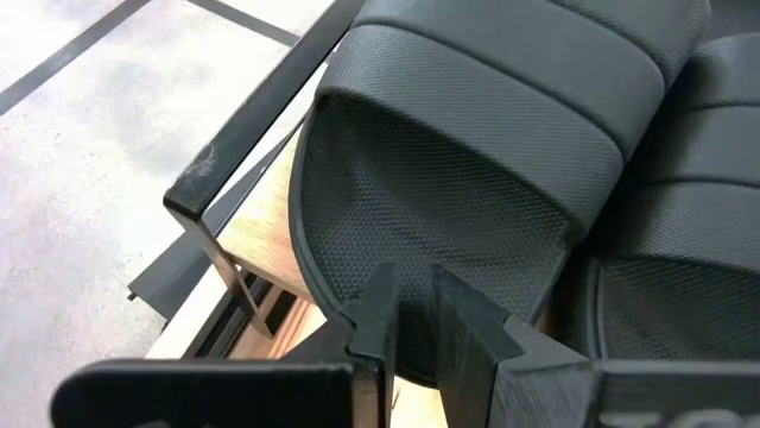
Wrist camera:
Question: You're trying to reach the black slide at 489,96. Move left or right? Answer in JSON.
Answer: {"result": "right"}

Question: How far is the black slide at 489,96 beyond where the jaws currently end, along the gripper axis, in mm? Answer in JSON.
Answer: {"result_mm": 14}

